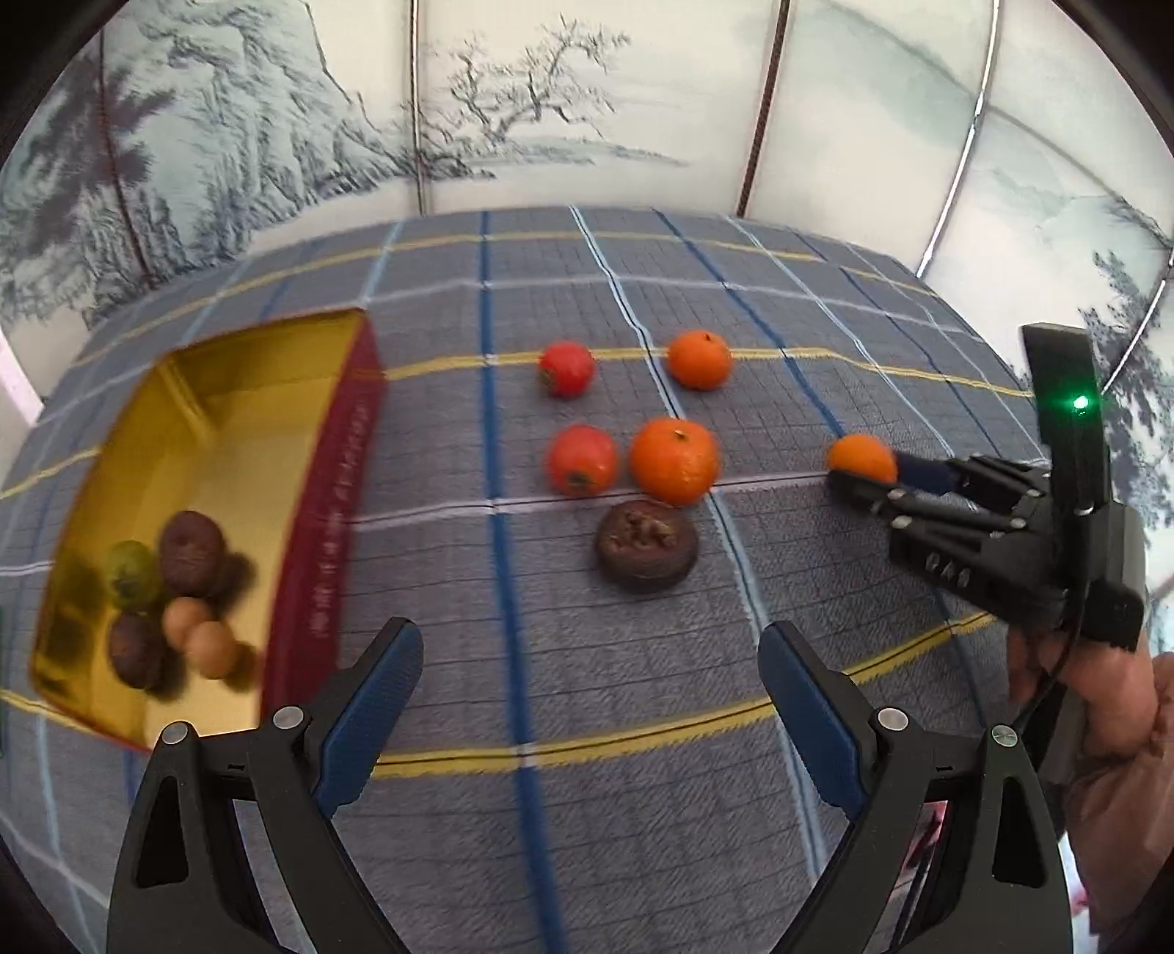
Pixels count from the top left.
[request] If a zoomed-in crop is centered on the dark brown wrinkled fruit at (646, 547) and I want it on the small orange at (861, 457) instead, which way do I slide the crop, right or left?
[reply] Right
[request] If something struck the red tin at (334, 529) on its left as seen in the photo, would the red tin at (334, 529) move toward the middle or the edge of the frame?
[reply] The middle
